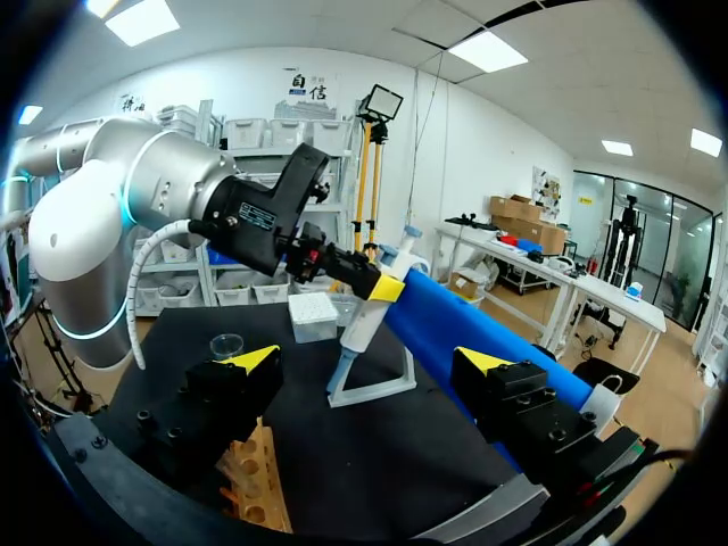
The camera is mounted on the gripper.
distance camera to pixel (394, 370) ... 0.46 m
camera proximity pixel (306, 107) vs pixel (269, 130) ... pixel (269, 130)
pixel (258, 238) z distance from camera ... 0.17 m
pixel (258, 238) / pixel (269, 130) distance ... 1.86 m
pixel (372, 140) depth estimate ... 1.75 m
depth at pixel (284, 76) ... 1.68 m
